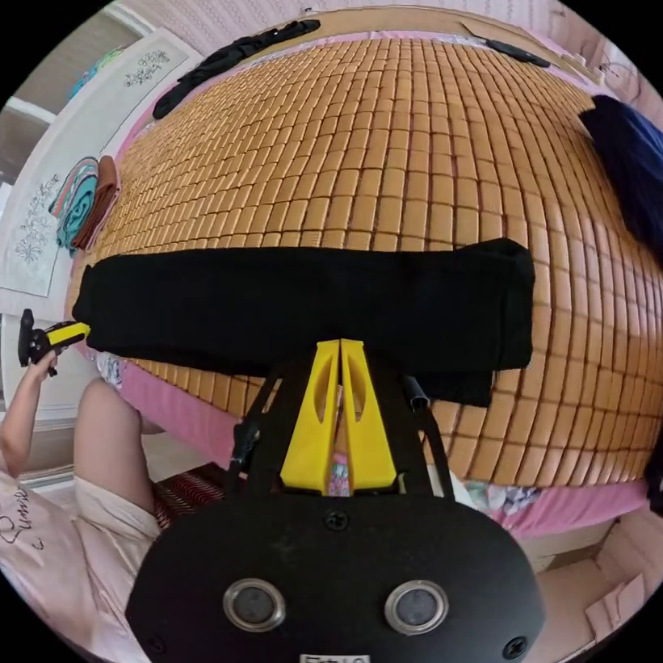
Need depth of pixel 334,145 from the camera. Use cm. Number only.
21.6
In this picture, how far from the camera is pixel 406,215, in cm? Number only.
18.0
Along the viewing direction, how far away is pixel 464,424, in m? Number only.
0.149
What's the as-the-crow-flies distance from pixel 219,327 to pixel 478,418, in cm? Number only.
24.7
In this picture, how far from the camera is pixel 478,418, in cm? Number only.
14.6
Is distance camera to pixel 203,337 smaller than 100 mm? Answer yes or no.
no
